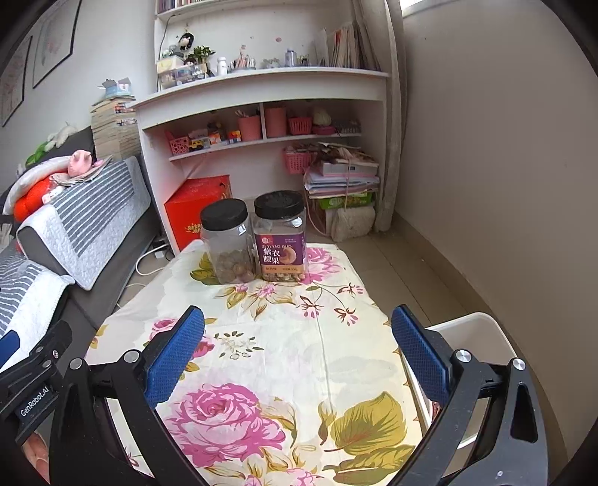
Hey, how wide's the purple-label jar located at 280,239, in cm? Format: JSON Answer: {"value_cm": 9.4}
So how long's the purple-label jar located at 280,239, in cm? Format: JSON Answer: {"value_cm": 18.5}
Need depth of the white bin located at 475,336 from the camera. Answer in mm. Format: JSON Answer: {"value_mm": 348}
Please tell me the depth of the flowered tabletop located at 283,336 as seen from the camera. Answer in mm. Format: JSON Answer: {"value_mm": 365}
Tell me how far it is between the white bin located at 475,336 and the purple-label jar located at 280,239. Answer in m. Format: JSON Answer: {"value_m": 0.454}
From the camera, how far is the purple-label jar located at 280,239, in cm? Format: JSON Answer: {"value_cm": 41.9}
